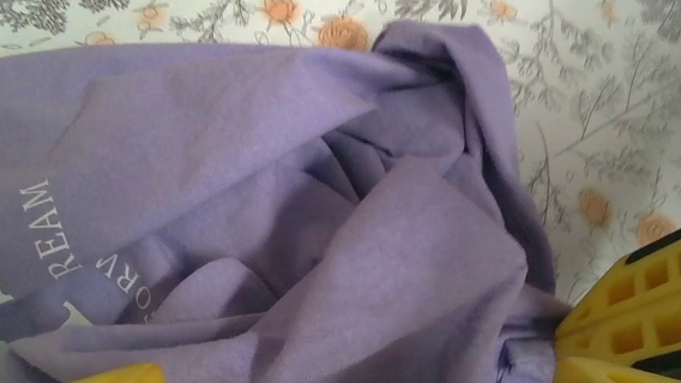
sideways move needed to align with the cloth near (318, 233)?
0.013 m to the left to line up with the cloth near (318, 233).

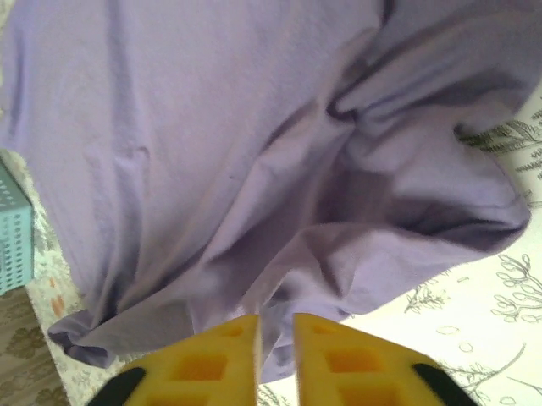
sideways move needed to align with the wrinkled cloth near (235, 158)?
0.026 m to the left to line up with the wrinkled cloth near (235, 158).

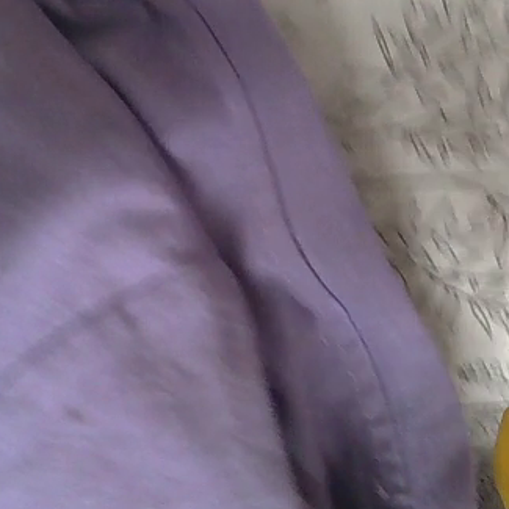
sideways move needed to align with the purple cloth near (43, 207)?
0.038 m to the left to line up with the purple cloth near (43, 207).

